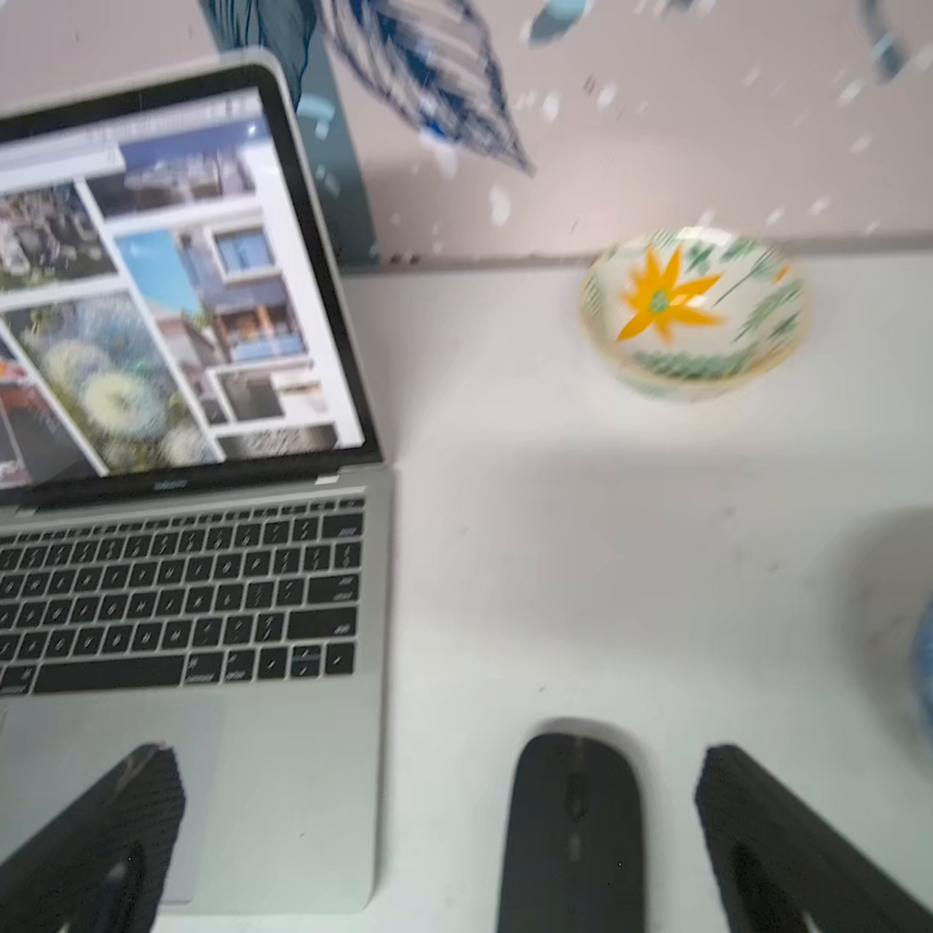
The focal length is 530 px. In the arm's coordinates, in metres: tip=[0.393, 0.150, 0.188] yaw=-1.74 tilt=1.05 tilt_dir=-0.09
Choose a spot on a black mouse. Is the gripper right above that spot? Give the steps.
Black mouse: at (574, 836)
Where the gripper would land: (499, 814)
Offset right in the picture ≈ 0.032 m
Offset up in the picture ≈ -0.008 m
Picture right, in the arm's axes = (cos(yaw), sin(yaw)) = (cos(-1.74), sin(-1.74)) = (-0.168, -0.986)
Picture up, in the arm's axes = (-sin(yaw), cos(yaw)) = (0.986, -0.168)
Move = offset right · picture right + offset up · picture up = 0.032 · (-0.168, -0.986) + (-0.008) · (0.986, -0.168) = (-0.013, -0.030) m
New position = tip + move = (0.393, 0.150) + (-0.013, -0.030) = (0.380, 0.120) m
Distance to move = √((-0.013)² + (-0.030)²) = 0.033 m
Lined up (within 0.02 m)? 0.033 ≥ 0.02, so no
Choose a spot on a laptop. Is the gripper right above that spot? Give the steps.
Laptop: at (254, 778)
Where the gripper would land: (499, 814)
Offset right in the picture ≈ -0.122 m
Offset up in the picture ≈ 0.015 m
Picture right, in the arm's axes = (cos(yaw), sin(yaw)) = (cos(-1.74), sin(-1.74)) = (-0.168, -0.986)
Picture up, in the arm's axes = (-sin(yaw), cos(yaw)) = (0.986, -0.168)
Move = offset right · picture right + offset up · picture up = -0.122 · (-0.168, -0.986) + 0.015 · (0.986, -0.168) = (0.035, 0.118) m
New position = tip + move = (0.393, 0.150) + (0.035, 0.118) = (0.428, 0.268) m
Distance to move = √(0.035² + 0.118²) = 0.123 m
Lined up (within 0.02 m)? 0.123 ≥ 0.02, so no
